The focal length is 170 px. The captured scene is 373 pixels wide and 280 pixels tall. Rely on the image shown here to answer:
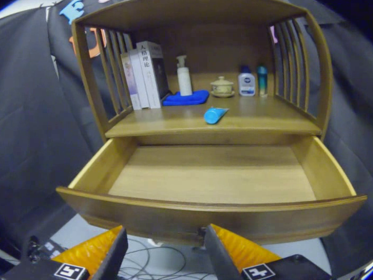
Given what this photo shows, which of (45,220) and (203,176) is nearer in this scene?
(203,176)

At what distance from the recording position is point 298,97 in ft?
1.326

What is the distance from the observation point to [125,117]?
1.572 feet

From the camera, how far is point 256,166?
0.403m

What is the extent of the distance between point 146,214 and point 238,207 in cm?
10.8

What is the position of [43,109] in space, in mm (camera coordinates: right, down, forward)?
(-888, -268, 776)

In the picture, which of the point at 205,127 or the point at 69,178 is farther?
the point at 69,178

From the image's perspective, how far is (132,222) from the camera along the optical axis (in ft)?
0.667

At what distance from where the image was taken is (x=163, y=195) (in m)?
0.341

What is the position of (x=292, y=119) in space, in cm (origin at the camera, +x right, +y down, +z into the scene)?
(27.4, -7.2, 37.6)

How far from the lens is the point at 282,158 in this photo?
416mm

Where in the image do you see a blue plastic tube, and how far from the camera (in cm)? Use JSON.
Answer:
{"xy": [216, 114], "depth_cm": 35.3}

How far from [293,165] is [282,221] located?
291 millimetres

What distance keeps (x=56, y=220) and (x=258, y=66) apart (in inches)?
58.50

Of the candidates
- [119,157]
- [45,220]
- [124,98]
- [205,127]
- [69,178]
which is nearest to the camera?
[205,127]

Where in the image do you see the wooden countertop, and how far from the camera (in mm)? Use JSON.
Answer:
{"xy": [276, 120], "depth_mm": 368}

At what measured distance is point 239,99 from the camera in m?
0.567

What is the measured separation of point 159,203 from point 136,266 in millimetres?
588

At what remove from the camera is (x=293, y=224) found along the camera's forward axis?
0.152 metres
